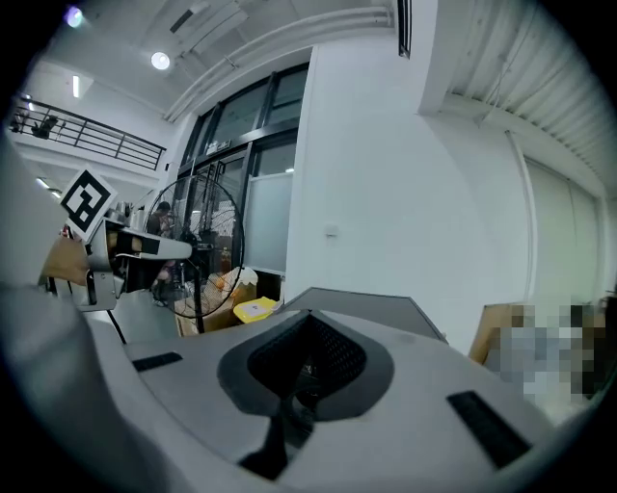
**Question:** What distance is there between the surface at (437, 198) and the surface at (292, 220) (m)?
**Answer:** roughly 1.2 m

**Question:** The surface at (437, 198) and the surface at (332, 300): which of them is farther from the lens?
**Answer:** the surface at (437, 198)

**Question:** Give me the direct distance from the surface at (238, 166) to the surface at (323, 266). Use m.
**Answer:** roughly 2.0 m

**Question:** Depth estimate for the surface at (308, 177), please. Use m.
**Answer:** roughly 1.2 m

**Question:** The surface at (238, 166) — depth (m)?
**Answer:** roughly 2.0 m

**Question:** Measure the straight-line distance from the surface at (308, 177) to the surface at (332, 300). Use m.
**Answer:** roughly 1.0 m

